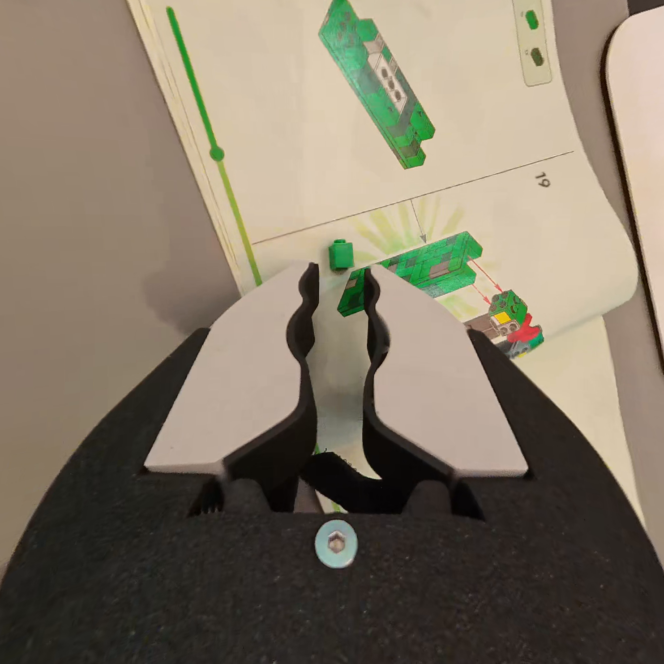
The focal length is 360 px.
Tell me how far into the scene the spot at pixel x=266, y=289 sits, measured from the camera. It's roughly 10.9 centimeters from the lens.
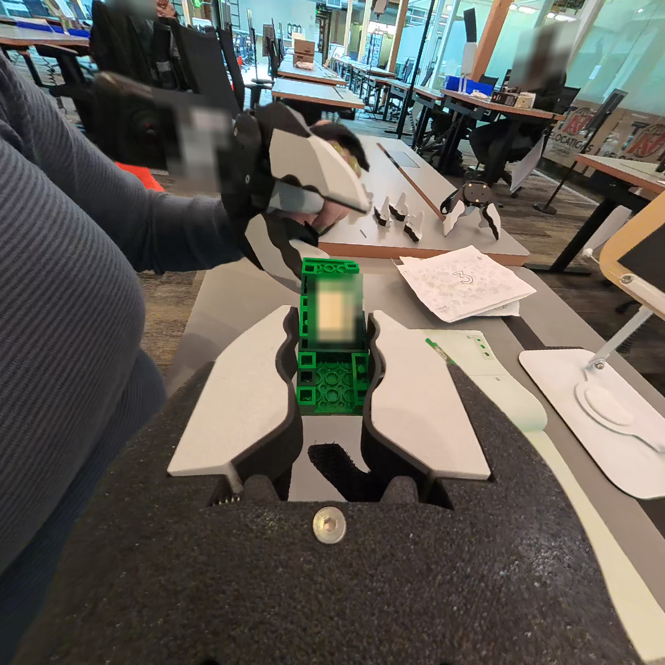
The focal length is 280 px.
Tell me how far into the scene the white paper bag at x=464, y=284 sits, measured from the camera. It's roughly 52.7 centimeters from the lens.
